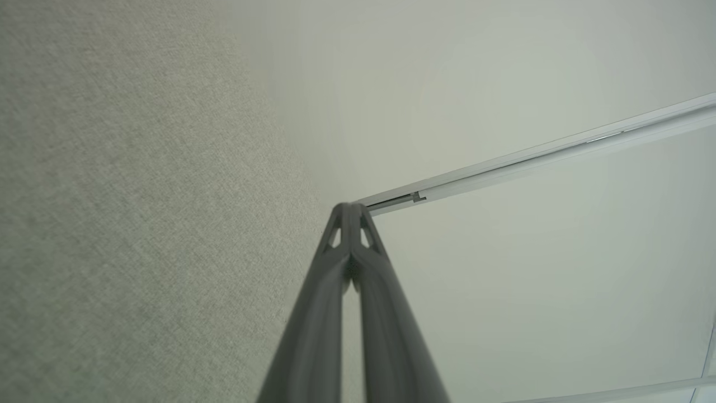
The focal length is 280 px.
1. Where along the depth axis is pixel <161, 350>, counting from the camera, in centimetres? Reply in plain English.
The estimated depth of pixel <161, 350> from the camera is 14.3 cm.
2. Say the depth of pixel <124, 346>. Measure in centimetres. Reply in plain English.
Pixel <124, 346> sits 12.9 cm from the camera.
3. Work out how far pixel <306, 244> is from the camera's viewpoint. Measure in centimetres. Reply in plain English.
Pixel <306, 244> is at a depth of 31.6 cm.
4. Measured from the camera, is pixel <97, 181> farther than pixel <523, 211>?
no
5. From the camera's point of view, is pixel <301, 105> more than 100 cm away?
no
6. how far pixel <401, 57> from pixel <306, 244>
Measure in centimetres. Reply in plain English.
Between pixel <401, 57> and pixel <306, 244>, the distance is 43.0 cm.
